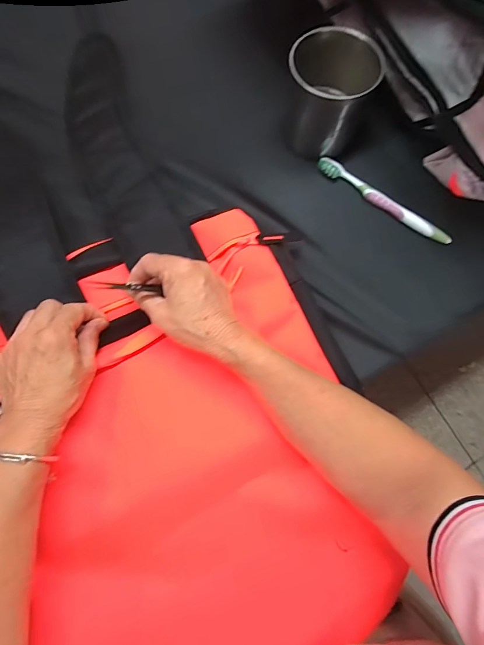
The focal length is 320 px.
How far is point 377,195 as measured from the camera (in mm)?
403

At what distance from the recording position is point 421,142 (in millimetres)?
423

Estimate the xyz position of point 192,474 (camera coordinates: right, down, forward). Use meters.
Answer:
(-0.051, 0.156, 0.334)

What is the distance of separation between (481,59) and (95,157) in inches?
16.37

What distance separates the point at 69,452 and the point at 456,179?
0.528 meters

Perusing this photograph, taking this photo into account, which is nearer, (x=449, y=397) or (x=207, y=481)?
(x=207, y=481)

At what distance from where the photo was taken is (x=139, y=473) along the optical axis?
0.322 m

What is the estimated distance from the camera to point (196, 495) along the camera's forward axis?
328 millimetres

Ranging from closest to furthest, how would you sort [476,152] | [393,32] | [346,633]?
[346,633], [476,152], [393,32]

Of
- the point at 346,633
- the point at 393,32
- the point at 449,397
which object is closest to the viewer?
the point at 346,633

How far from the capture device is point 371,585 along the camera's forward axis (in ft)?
1.027

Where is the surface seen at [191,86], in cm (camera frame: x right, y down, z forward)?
(-6.6, -30.9, 42.5)

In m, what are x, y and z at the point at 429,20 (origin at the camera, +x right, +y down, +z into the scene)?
(0.211, -0.341, 0.366)

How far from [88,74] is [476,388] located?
53.33 inches

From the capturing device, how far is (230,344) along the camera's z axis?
285 millimetres

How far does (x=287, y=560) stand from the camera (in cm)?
32.4

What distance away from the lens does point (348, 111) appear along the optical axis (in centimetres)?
38.0

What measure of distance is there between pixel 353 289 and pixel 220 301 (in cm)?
16.6

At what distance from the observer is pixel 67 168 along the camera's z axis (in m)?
0.406

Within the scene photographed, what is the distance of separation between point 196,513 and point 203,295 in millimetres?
217

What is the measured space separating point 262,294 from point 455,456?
42.15 inches

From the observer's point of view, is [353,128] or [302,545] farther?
[353,128]

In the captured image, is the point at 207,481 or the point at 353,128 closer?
the point at 207,481
